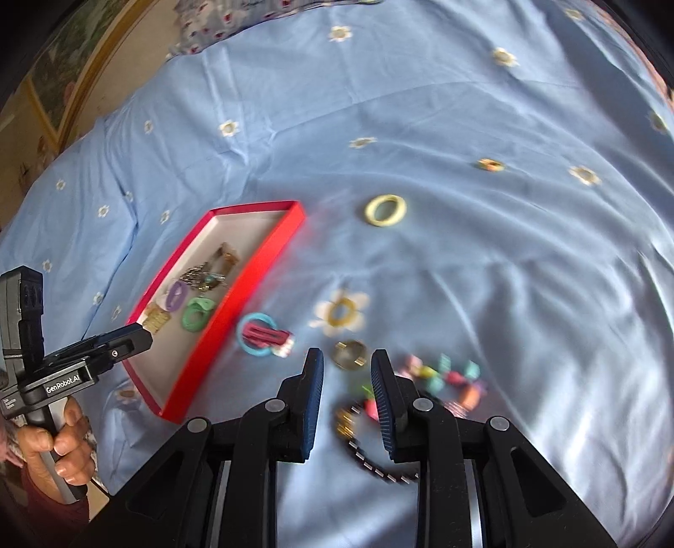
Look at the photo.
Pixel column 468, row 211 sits 20.2 cm from the camera.
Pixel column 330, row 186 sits 31.0 cm from the camera.
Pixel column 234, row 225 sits 38.0 cm from the camera.
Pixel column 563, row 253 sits 14.8 cm from the camera.
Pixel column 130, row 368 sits 24.9 cm from the camera.
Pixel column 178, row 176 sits 55.9 cm from the camera.
